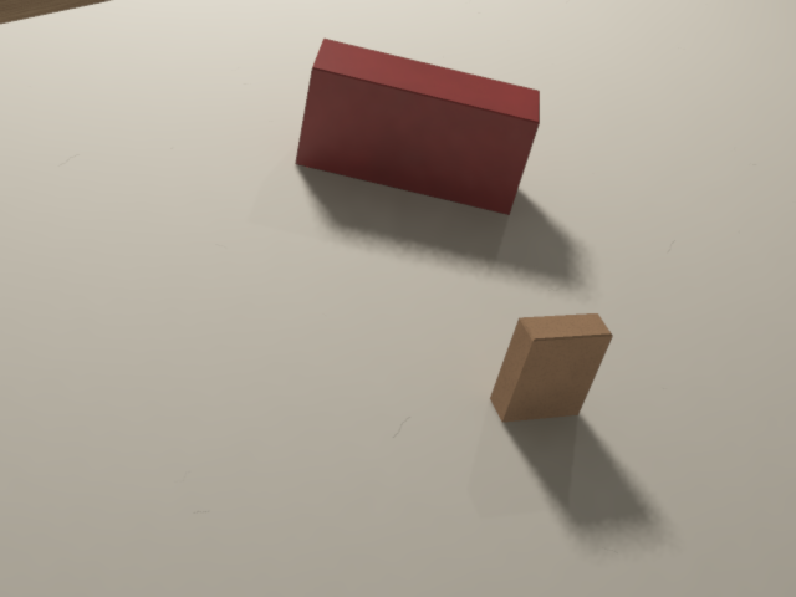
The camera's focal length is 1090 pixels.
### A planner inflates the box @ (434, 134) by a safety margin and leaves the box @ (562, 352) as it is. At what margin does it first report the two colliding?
Roughly 149 millimetres

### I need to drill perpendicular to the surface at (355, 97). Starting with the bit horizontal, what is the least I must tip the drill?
Roughly 0°

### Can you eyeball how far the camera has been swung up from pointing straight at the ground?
Roughly 52°

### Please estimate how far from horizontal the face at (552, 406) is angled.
Roughly 90°

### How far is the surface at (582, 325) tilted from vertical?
Roughly 90°

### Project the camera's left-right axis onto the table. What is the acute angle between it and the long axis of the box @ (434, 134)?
Roughly 6°

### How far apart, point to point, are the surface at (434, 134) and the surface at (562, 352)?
Roughly 184 millimetres

